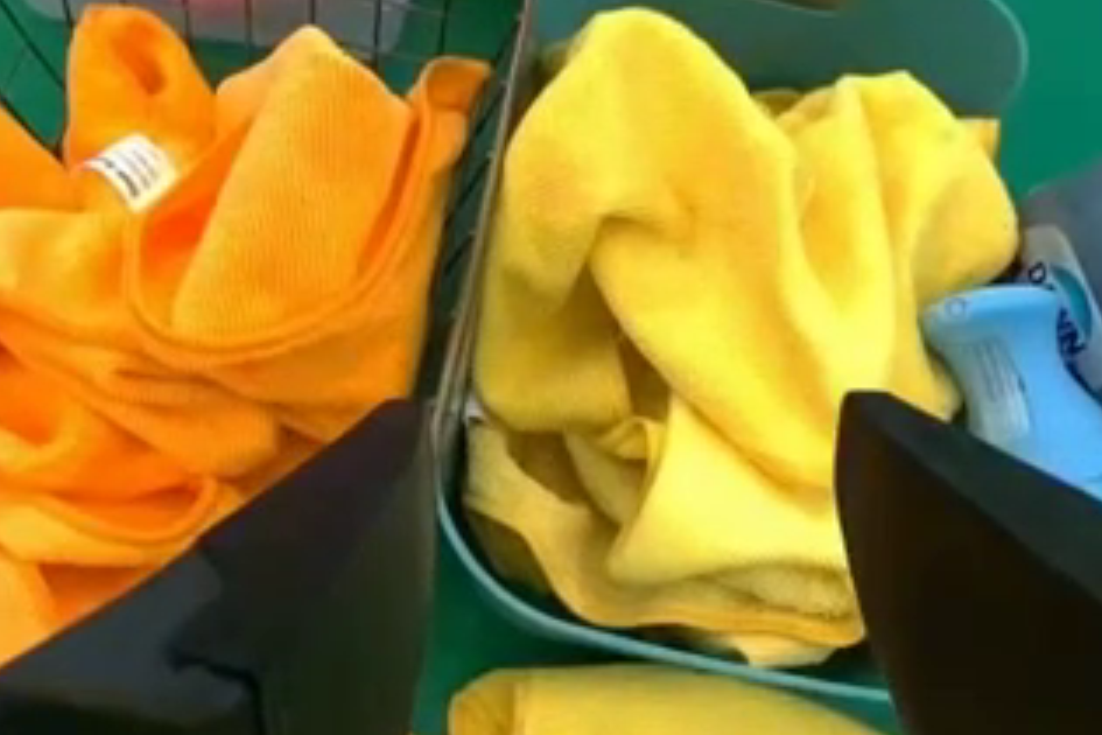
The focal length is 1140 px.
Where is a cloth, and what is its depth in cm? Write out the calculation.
Pixel: (729, 239)
Endpoints: (486, 284), (955, 399)
Size in pixels = sqrt((955 - 486)**2 + (399 - 284)**2) = 483 px
True size ~ 16.2 cm
Depth = focal length * true size / size in pixels = 1140 * 16.2 / 483 = 38.2 cm
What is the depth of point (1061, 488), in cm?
8.3
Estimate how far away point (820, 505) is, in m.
0.341
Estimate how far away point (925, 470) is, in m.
0.086
